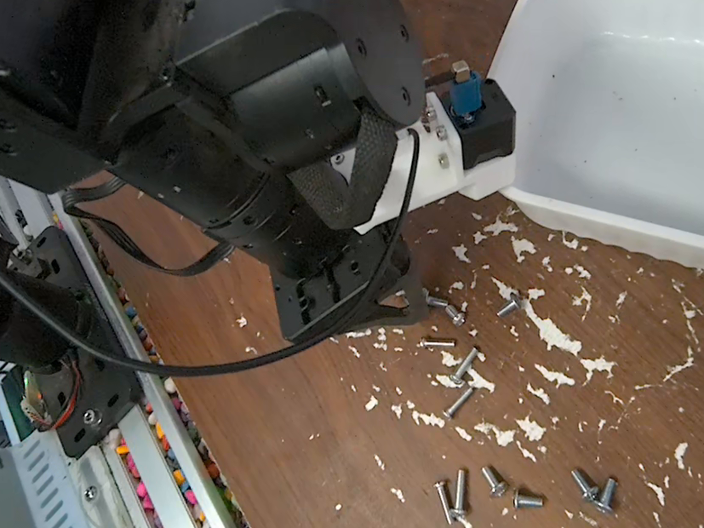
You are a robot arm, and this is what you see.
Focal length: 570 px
more distant: the spot at pixel (136,339) or the spot at pixel (37,222):
The spot at pixel (37,222)
more distant: the spot at pixel (604,524) or the spot at pixel (203,399):
The spot at pixel (203,399)
more distant: the spot at pixel (525,370) or the spot at pixel (657,522):
The spot at pixel (525,370)
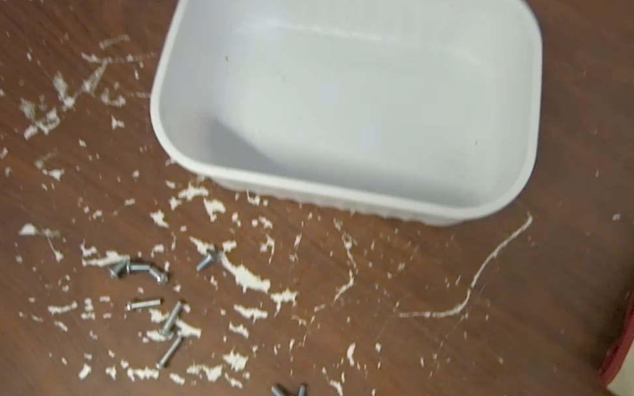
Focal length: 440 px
more distant: the spot at pixel (221,169) or the spot at pixel (106,216):
The spot at pixel (106,216)
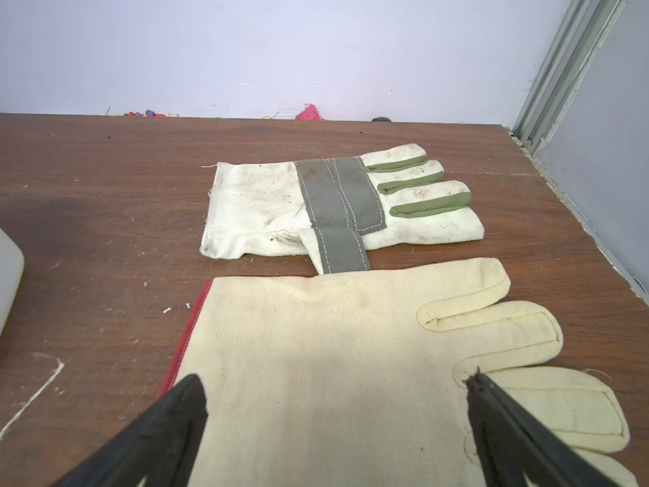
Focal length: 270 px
more distant: the spot at pixel (576,448) or the spot at pixel (334,265):
The spot at pixel (334,265)
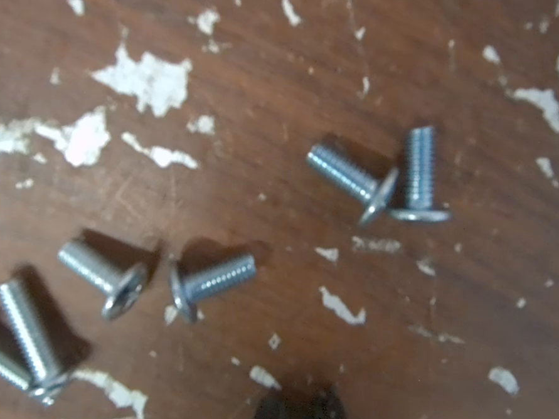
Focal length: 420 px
more distant: the spot at pixel (396,37) or the spot at pixel (143,362):
The spot at pixel (143,362)
